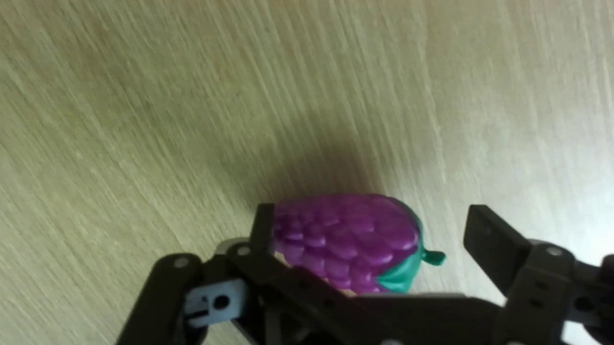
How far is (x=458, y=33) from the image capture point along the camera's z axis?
0.158 meters

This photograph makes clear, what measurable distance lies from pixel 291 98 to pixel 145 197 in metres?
0.087

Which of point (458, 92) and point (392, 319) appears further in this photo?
point (458, 92)

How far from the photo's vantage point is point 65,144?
161mm

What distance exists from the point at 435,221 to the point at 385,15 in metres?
0.108

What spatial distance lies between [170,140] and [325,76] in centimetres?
7.8

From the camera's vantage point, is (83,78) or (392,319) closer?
(392,319)

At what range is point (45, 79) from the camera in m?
0.151

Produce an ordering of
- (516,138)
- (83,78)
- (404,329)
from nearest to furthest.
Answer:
(404,329) < (83,78) < (516,138)

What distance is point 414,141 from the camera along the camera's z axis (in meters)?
0.174

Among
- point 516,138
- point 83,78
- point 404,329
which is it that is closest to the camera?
point 404,329

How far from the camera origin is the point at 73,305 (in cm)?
19.1

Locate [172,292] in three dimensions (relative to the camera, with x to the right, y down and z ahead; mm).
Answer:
(-36, 31, 94)

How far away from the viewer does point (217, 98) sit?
0.159 meters

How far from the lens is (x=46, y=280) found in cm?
18.4

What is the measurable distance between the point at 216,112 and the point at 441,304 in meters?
0.121

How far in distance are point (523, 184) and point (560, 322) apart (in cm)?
12.7

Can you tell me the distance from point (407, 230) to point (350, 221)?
0.077ft

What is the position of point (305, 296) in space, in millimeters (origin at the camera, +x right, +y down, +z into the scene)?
(0, 30, 86)

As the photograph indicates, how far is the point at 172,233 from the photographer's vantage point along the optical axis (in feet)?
0.592

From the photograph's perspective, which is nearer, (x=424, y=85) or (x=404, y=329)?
(x=404, y=329)

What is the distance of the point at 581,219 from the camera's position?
199mm

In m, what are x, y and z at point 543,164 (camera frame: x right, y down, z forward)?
(0.123, -0.005, 0.184)
